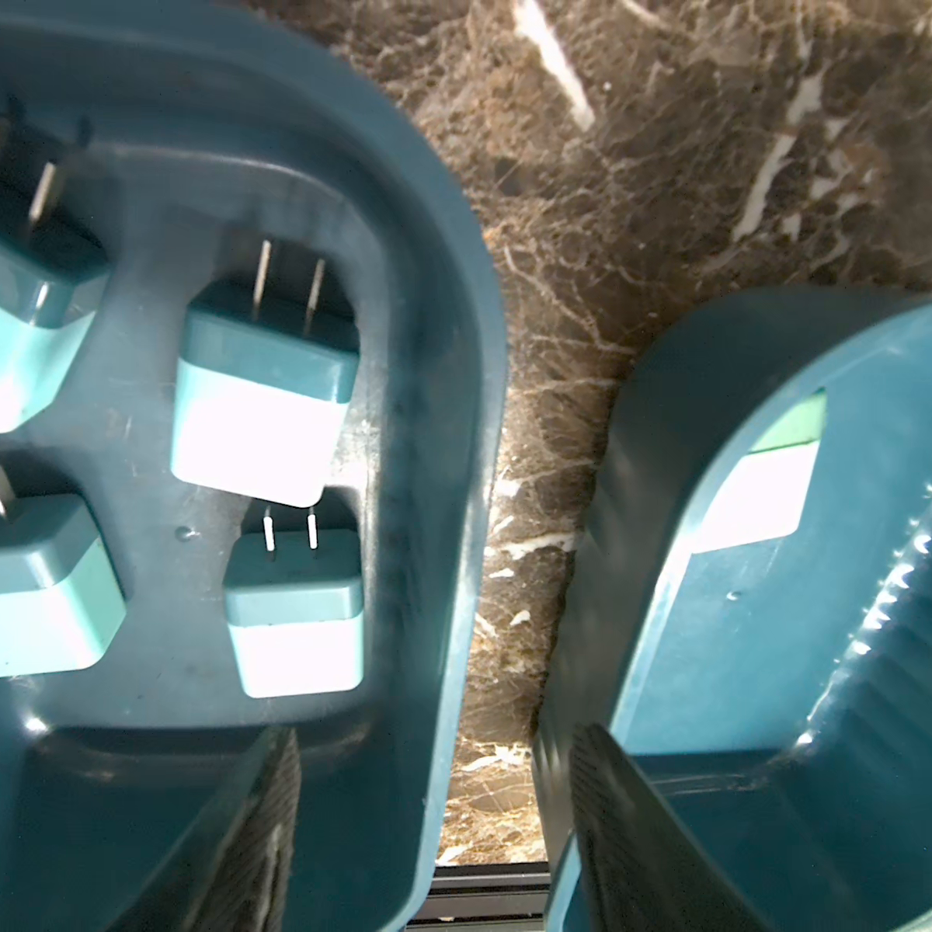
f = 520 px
Left/right offset of the smooth teal bin seen at (866, 687) with respect to the end effector in cm? Count right as positive. -> +18.9
By how much should the gripper move forward to bring its tips level with the smooth teal bin seen at (866, 687) in cm? -> 9.6
